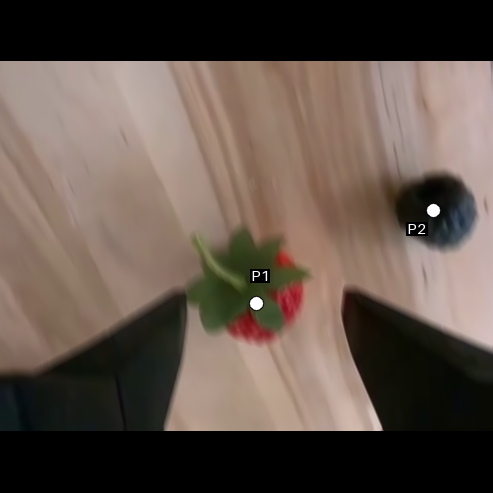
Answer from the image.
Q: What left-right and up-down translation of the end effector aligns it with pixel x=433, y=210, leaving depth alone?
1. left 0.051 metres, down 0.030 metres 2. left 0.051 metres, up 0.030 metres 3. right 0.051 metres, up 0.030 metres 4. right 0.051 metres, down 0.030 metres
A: 3
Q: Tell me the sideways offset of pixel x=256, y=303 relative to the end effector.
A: Left 0.004 metres
